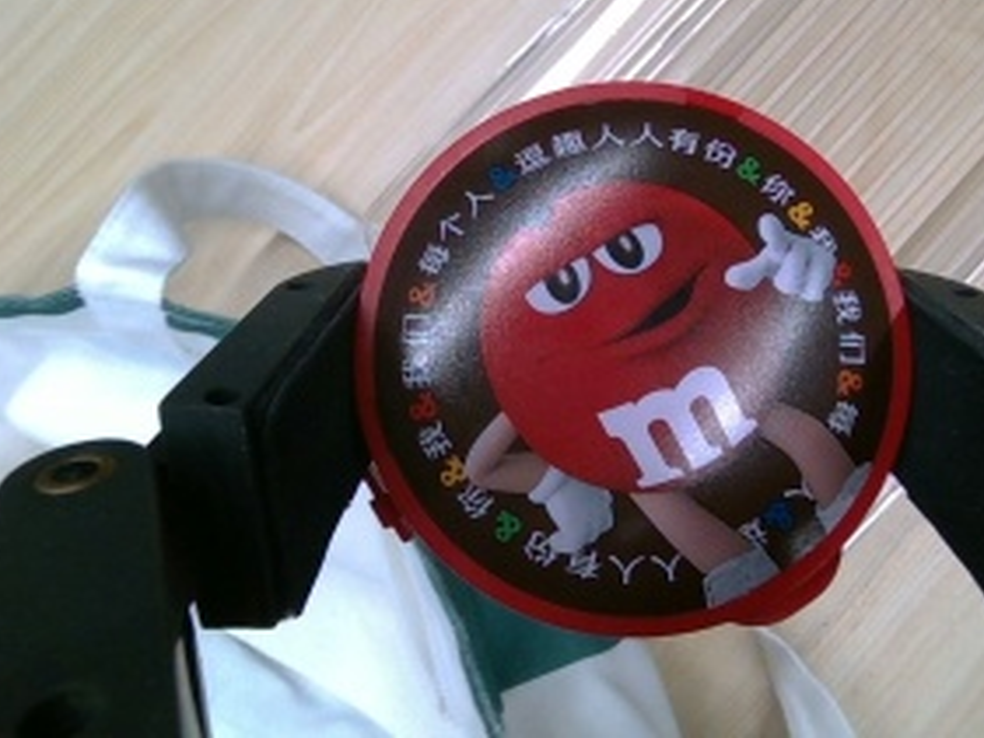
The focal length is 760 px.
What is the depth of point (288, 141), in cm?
30.4
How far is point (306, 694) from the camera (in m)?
0.27
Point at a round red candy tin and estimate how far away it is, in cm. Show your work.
Location: (632, 334)
Endpoints: (358, 360), (908, 360)
Size in the image = 908 − 358 = 550 px
True size ≈ 6.6 cm
Depth = focal length × true size ÷ size in the image = 760 × 6.6 ÷ 550 = 9.1 cm
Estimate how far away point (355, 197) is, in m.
0.30
